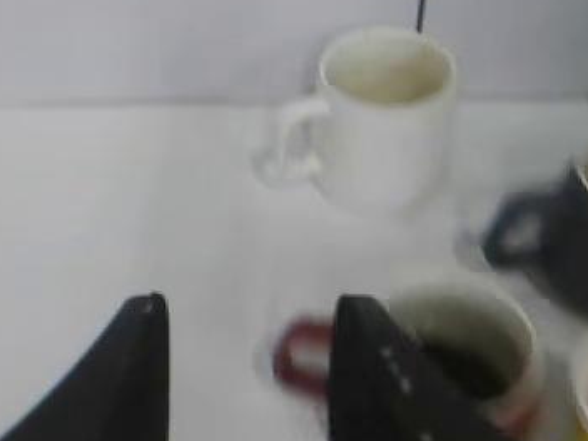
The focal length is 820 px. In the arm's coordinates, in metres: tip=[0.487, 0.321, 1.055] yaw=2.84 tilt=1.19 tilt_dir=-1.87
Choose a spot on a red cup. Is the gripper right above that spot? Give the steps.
Red cup: at (466, 343)
Spot straight below the gripper: below the picture
Offset right in the picture ≈ 0.107 m
Offset up in the picture ≈ 0.157 m
Picture right, in the arm's axes = (cos(yaw), sin(yaw)) = (cos(2.84), sin(2.84)) = (-0.955, 0.297)
Picture up, in the arm's axes = (-sin(yaw), cos(yaw)) = (-0.297, -0.955)
Move = offset right × picture right + offset up × picture up = 0.107 × (-0.955, 0.297) + 0.157 × (-0.297, -0.955) = (-0.149, -0.118) m
New position = tip + move = (0.487, 0.321) + (-0.149, -0.118) = (0.338, 0.203) m
Distance to move = √((-0.149)² + (-0.118)²) = 0.190 m
Lined up (within 0.02 m)? 0.190 ≥ 0.02, so no
